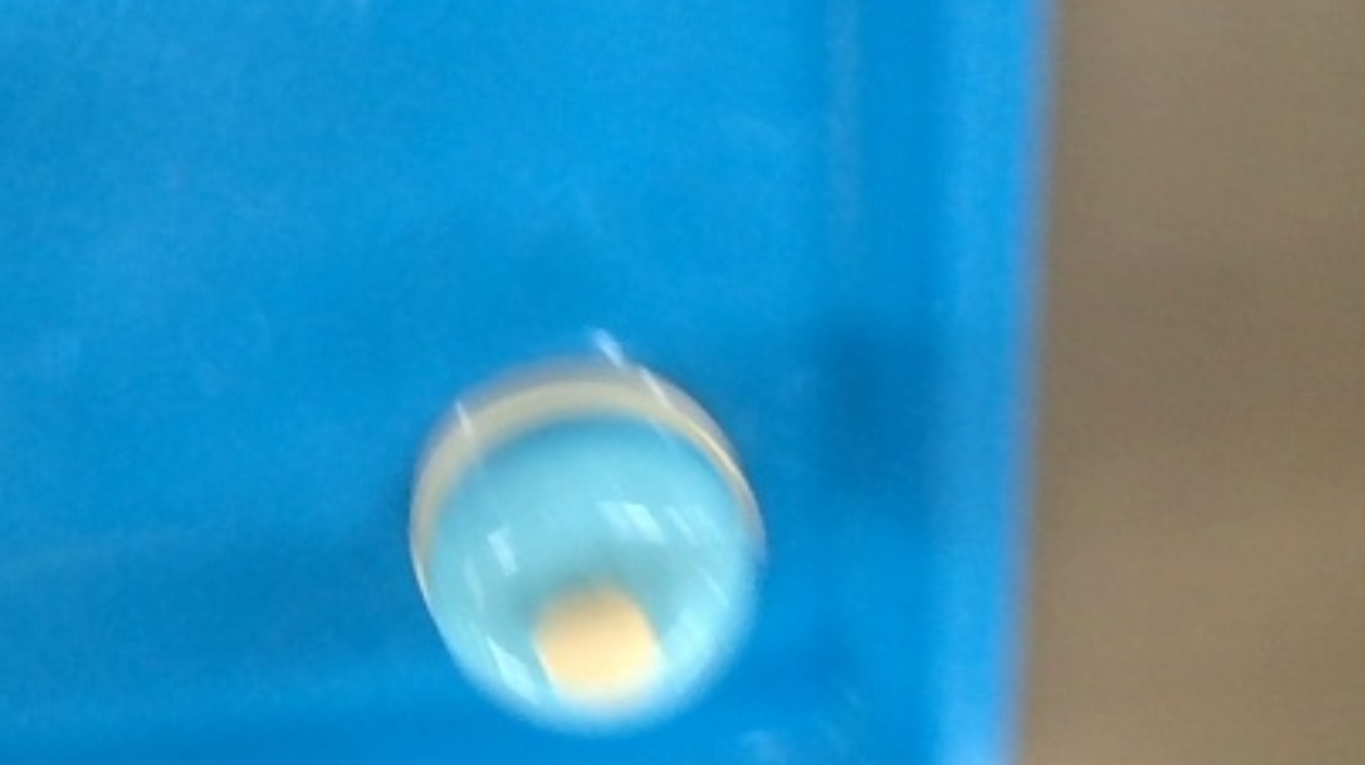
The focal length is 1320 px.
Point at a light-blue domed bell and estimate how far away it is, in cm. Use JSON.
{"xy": [580, 546], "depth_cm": 21.8}
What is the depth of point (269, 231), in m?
0.231
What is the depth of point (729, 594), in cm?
23.0
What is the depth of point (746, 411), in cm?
25.3
